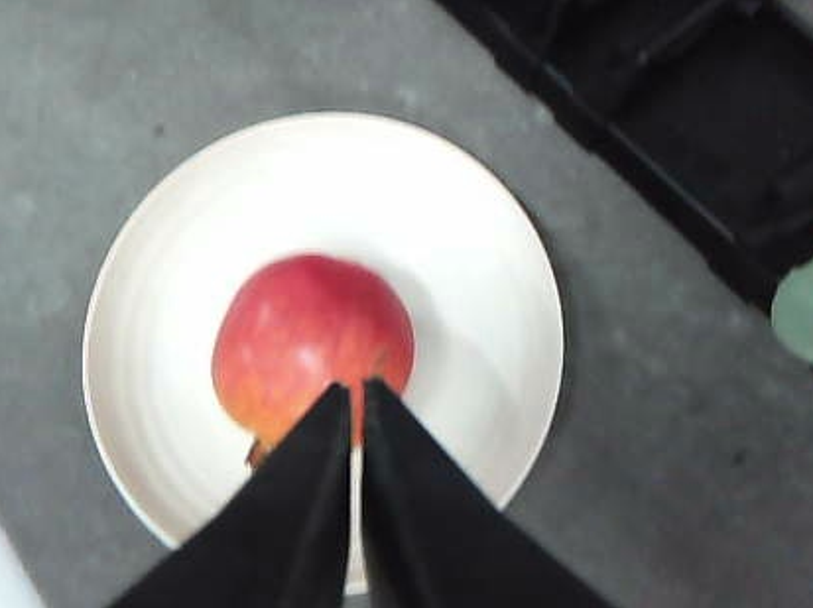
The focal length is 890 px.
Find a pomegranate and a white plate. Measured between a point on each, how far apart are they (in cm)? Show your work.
Pomegranate: pixel (312, 323), depth ≈ 32.0 cm
White plate: pixel (369, 189), depth ≈ 41.7 cm
Difference across the image ≈ 5.4 cm
Depth difference = 41.7 - 32.0 = 9.7 cm
Distance = sqrt(difference across the image^2 + depth difference^2) = sqrt(5.4^2 + 9.7^2) = 11.1 cm
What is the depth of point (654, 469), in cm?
36.4
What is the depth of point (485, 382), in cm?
38.0
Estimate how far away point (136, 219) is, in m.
0.399
